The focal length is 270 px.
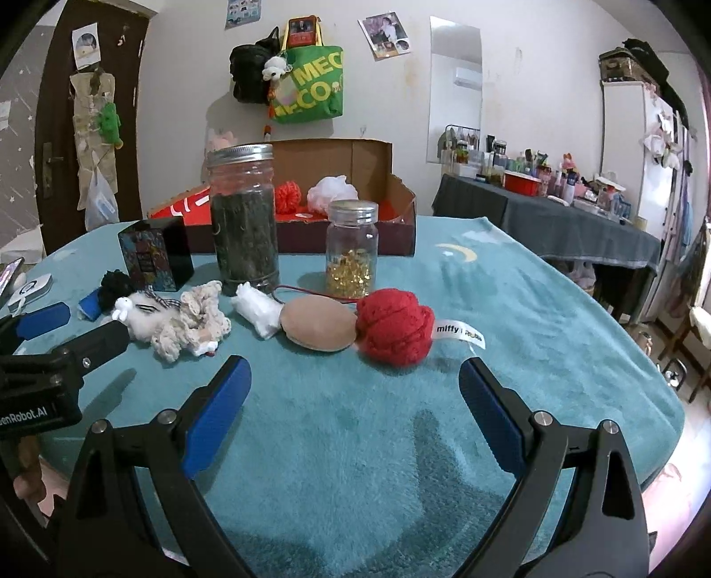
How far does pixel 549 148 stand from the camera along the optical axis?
1.19 m

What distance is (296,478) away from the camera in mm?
94

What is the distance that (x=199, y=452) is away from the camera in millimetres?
60

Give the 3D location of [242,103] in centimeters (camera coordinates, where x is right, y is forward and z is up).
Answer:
(-57.9, 113.1, 94.5)

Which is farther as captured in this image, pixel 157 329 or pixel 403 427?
pixel 157 329

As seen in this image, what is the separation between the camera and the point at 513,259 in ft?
1.10

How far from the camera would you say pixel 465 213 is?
1.03m

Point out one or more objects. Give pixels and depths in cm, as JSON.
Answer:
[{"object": "red knitted ball", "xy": [394, 327], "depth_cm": 15.3}]

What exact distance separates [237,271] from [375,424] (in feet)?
0.54

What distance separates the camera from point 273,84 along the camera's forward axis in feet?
3.11

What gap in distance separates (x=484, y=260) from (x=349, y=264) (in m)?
0.20

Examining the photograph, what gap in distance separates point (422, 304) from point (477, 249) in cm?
19.5

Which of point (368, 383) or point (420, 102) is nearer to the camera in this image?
point (368, 383)

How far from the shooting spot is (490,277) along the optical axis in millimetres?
279

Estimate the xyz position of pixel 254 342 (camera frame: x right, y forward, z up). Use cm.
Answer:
(-6.8, 17.7, -4.0)

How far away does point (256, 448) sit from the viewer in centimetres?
10.6

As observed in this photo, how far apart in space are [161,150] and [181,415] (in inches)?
70.82

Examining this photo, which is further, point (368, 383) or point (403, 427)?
point (368, 383)
